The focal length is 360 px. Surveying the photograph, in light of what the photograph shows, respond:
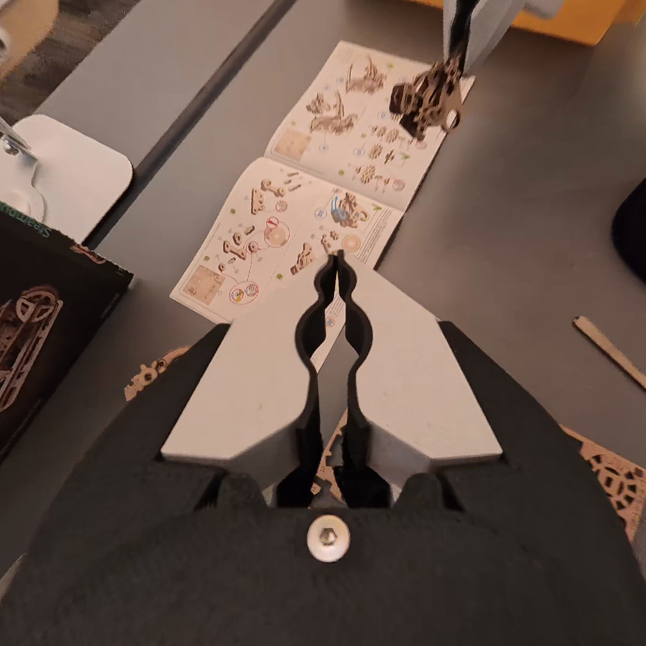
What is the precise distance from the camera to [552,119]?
284 millimetres

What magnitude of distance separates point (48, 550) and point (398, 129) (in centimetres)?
33.8

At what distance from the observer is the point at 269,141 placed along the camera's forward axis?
320mm

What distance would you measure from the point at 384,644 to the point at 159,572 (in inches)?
1.16

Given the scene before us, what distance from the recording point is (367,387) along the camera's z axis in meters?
0.079

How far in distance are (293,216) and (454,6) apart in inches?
6.79

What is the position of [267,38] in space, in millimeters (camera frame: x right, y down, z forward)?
(-58, -303, 356)

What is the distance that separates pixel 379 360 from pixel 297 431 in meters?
0.025

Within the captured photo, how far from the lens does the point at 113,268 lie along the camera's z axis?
0.284 metres

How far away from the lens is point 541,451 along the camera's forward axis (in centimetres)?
6.6

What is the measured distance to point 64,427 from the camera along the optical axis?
0.290m

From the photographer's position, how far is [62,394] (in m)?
0.297

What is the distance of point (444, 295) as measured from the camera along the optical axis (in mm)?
266

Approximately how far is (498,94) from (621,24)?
0.138 meters

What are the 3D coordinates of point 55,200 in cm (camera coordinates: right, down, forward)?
(-24.9, -11.7, 34.0)

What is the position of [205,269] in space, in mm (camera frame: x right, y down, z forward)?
(-97, -47, 302)

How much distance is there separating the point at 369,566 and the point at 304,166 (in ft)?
1.017

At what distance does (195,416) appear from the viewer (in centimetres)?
7.5
